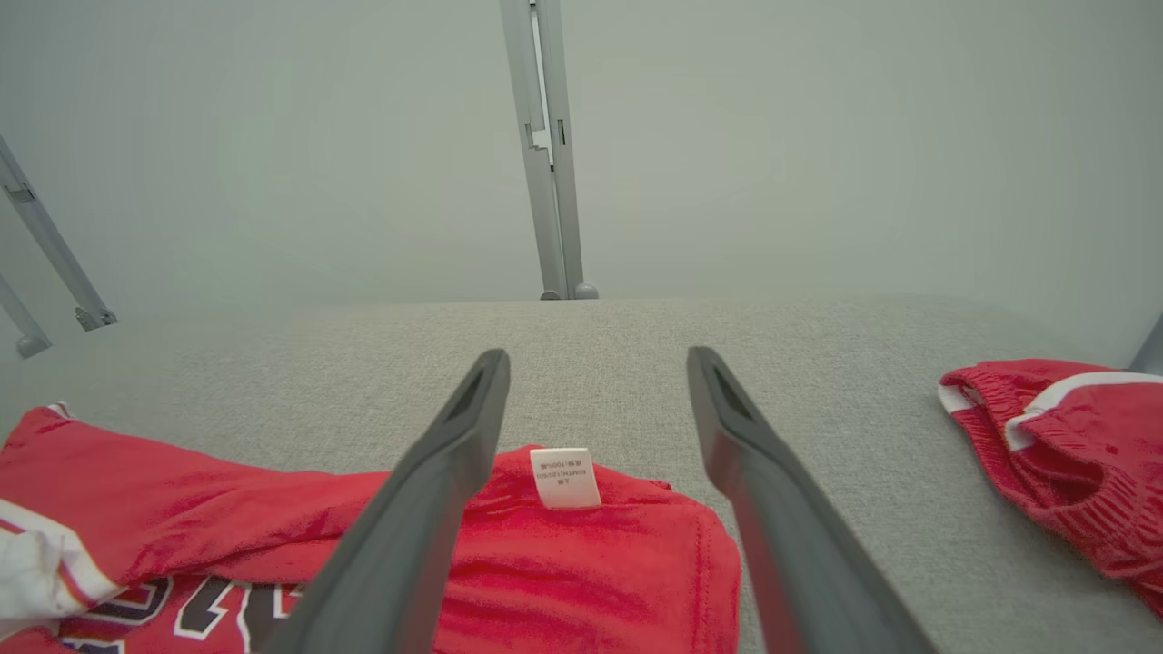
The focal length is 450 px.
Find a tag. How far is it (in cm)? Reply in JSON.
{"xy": [564, 478], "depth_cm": 19.5}
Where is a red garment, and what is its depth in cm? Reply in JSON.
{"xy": [1062, 444], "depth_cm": 19.4}
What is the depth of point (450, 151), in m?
0.681
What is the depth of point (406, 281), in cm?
80.5
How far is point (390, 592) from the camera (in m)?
0.057
